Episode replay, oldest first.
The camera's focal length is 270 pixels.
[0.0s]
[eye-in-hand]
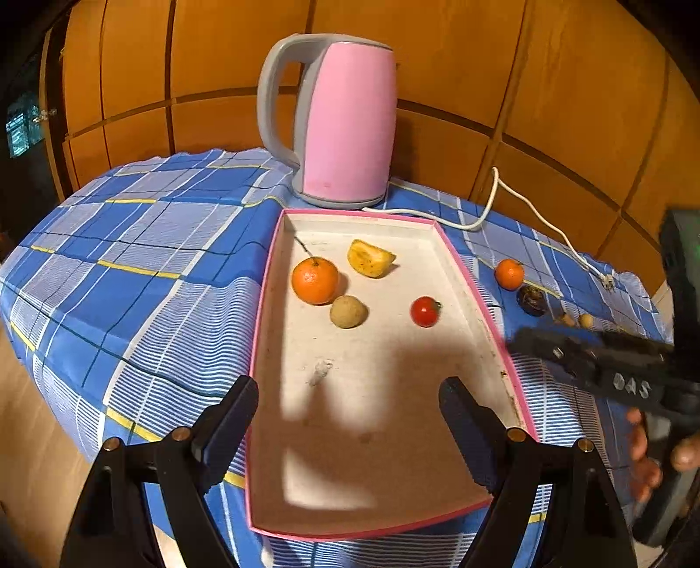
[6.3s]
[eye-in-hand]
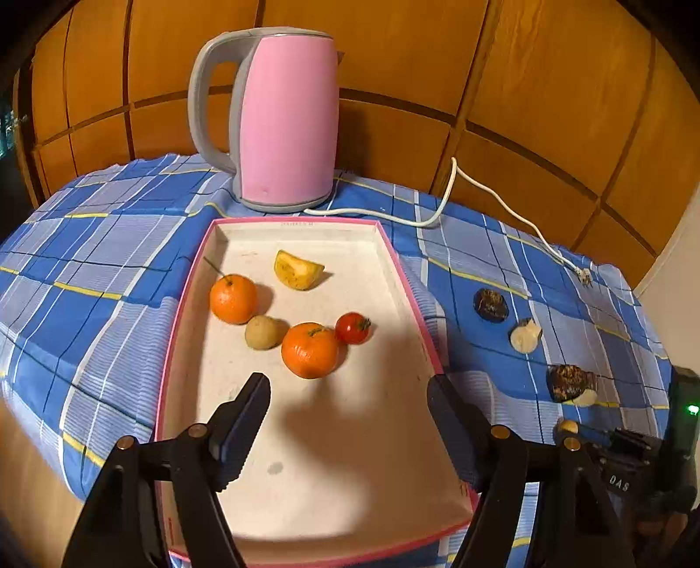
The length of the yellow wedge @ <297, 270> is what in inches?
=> 1.8
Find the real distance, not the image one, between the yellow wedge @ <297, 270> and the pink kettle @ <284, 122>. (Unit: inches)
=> 6.9
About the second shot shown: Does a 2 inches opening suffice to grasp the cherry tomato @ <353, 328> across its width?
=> yes
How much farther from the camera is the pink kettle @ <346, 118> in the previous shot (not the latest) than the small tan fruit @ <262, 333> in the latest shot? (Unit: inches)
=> 3.0
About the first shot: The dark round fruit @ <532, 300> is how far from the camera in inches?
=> 10.5
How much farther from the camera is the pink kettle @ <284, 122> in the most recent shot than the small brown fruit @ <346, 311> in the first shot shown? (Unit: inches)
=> 1.4
